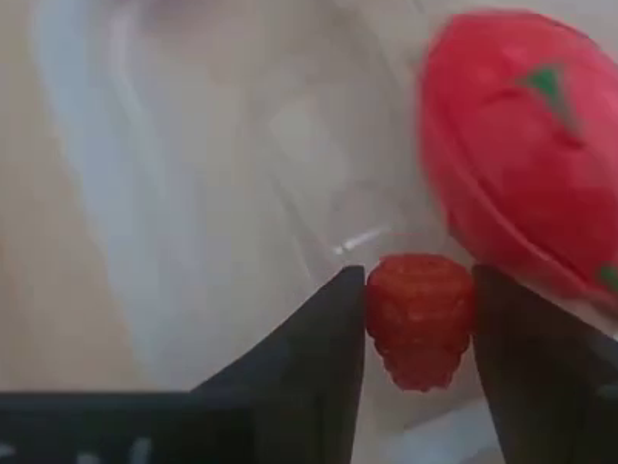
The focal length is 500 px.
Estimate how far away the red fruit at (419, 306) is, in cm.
10.1
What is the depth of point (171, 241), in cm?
14.7
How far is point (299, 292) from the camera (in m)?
0.140
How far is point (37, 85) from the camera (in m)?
0.160
